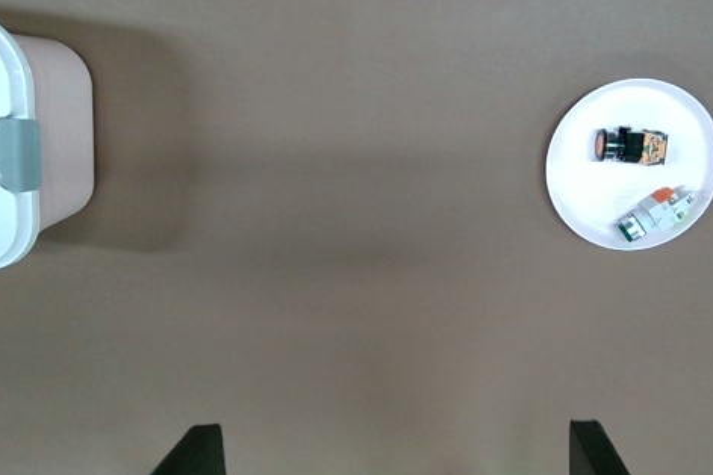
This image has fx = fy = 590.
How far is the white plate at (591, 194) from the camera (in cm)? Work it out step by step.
Real size ≈ 18.0 cm
Edges: (634, 79), (634, 248)
Apparent size = 248 − 79 = 169 px
Depth = focal length × real size / apparent size = 590 × 18.0 / 169 = 62.8 cm
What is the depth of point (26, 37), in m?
0.581
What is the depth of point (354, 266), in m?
0.686
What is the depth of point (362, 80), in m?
0.632
